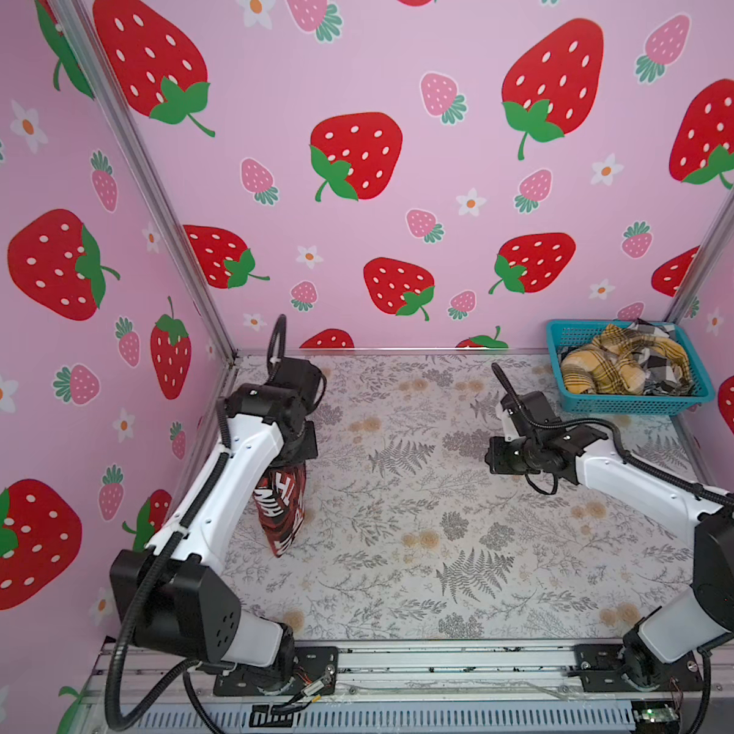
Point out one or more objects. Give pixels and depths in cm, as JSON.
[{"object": "aluminium rail frame", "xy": [522, 686], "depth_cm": 74.2}, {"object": "teal plastic basket", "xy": [600, 363], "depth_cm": 106.1}, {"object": "yellow plaid shirt", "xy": [617, 363], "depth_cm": 107.6}]
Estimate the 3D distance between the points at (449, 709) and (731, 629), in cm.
45.8
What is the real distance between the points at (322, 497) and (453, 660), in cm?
40.6
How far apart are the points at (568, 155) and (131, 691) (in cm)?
124.1
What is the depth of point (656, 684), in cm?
68.8
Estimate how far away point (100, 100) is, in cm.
76.3
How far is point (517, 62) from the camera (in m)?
0.764
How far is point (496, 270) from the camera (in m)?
1.083
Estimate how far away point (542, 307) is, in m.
1.155
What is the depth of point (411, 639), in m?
0.792
